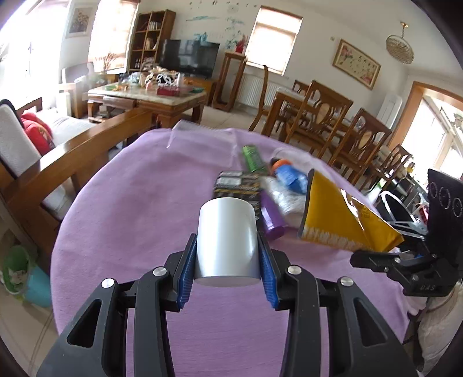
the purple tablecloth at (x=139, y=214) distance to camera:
0.18 m.
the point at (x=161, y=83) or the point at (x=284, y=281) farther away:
The point at (x=161, y=83).
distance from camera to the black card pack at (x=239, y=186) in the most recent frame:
0.24 m.
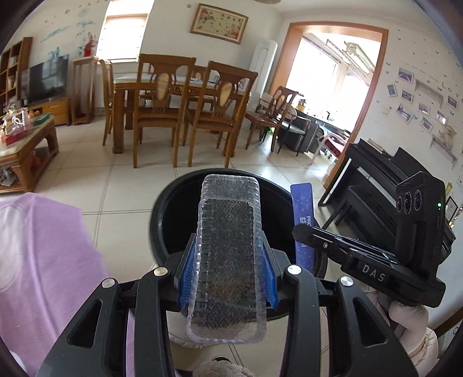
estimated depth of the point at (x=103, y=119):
2.21 m.
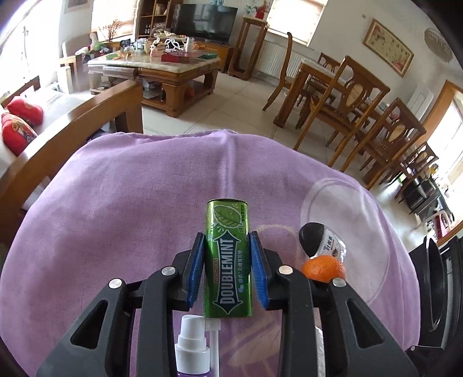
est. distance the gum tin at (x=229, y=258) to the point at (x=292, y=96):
1.77 m.
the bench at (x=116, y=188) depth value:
0.13 m.
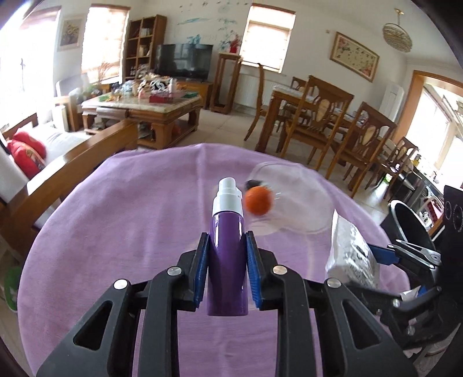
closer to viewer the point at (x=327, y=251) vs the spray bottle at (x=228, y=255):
The spray bottle at (x=228, y=255).
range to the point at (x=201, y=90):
2.69 m.
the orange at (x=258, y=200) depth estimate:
0.23 m.
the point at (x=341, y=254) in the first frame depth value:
0.20 m.
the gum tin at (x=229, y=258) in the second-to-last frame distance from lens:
0.10 m.
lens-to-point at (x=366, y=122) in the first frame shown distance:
1.19 m.
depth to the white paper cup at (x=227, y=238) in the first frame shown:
0.09 m.
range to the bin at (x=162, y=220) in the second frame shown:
0.22 m.
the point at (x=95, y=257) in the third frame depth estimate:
0.10 m.
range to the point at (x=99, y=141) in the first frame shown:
0.59 m.
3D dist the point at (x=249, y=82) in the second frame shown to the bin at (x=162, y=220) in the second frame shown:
1.48 m.
